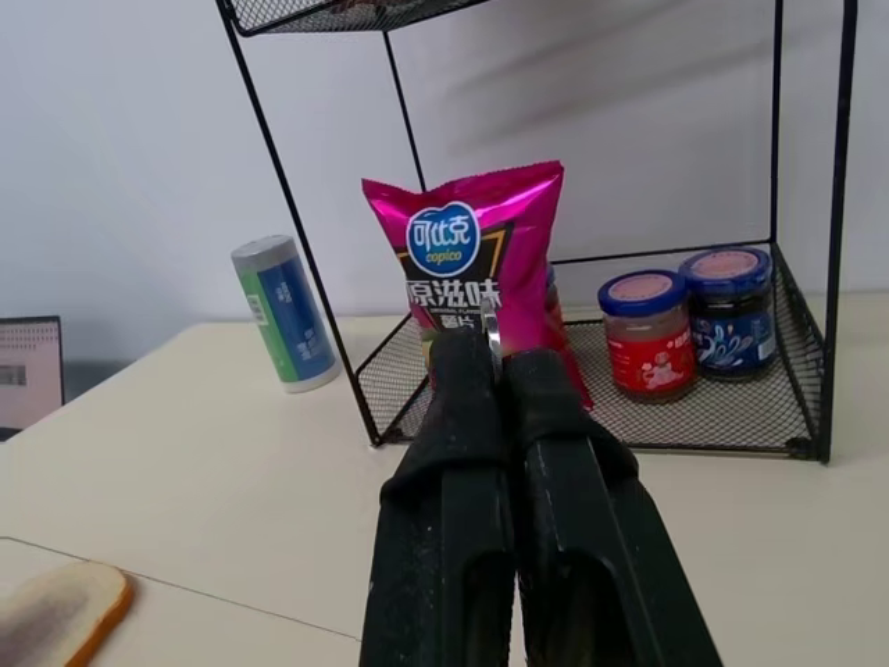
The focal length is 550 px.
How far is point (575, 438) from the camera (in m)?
0.07
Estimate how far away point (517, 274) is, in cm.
34.3
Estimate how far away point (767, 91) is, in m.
0.40
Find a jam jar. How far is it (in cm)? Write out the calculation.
Pixel: (643, 302)
Edges: (639, 271), (655, 401)
Span in the image = sqrt((655 - 639)^2 + (401 - 271)^2) = 131 px
Real span: about 9.1 cm
Distance from the camera = focal length * real span / span in the image = 550 * 9.1 / 131 = 38.2 cm
